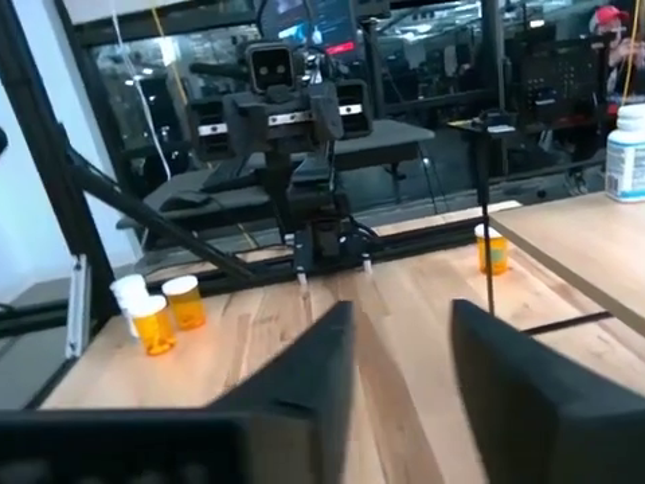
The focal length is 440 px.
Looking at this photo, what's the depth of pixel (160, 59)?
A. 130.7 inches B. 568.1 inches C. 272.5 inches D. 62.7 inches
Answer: A. 130.7 inches
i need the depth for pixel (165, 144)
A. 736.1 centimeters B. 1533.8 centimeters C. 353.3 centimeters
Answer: C. 353.3 centimeters
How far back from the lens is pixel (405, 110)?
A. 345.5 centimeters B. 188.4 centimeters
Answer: A. 345.5 centimeters
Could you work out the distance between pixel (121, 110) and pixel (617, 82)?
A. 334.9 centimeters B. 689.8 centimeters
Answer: A. 334.9 centimeters
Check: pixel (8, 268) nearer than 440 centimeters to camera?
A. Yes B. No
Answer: A. Yes
